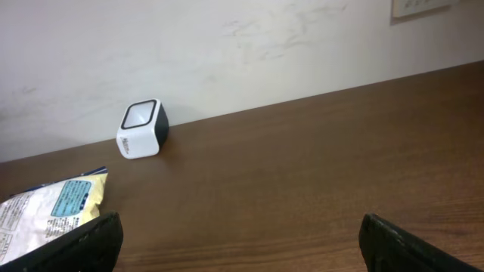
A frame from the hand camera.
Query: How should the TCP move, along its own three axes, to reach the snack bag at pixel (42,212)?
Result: Left 0.265 metres / down 0.158 metres / forward 0.179 metres.
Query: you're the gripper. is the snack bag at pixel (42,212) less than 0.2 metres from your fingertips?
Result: No.
